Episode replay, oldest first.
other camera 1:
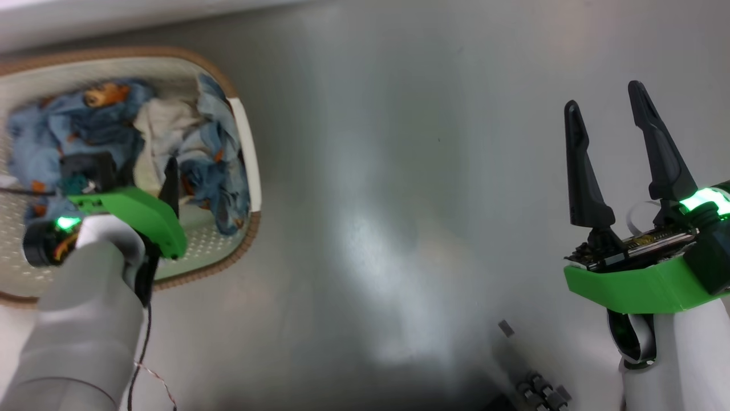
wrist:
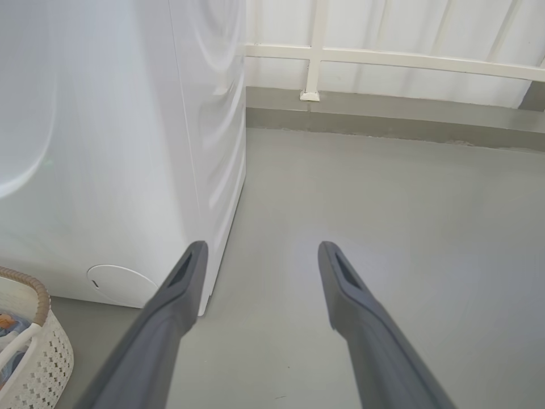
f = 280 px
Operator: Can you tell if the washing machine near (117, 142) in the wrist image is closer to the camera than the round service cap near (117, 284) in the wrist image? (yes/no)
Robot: yes
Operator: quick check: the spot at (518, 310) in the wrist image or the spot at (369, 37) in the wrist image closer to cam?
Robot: the spot at (518, 310) in the wrist image
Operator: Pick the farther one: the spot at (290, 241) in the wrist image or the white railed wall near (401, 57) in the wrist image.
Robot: the white railed wall near (401, 57) in the wrist image
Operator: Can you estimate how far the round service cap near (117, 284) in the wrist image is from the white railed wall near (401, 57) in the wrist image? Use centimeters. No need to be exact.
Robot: 99 cm
